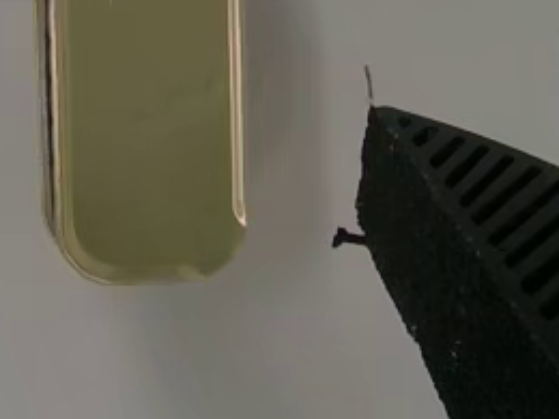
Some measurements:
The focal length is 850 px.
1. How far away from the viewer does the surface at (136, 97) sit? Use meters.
0.210 m
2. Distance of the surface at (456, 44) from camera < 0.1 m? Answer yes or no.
no
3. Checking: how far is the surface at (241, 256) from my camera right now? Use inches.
10.8 in
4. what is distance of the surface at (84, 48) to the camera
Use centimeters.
20.5 cm
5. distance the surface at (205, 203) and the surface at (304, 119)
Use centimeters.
6.8 cm
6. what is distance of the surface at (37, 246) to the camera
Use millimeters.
255 mm
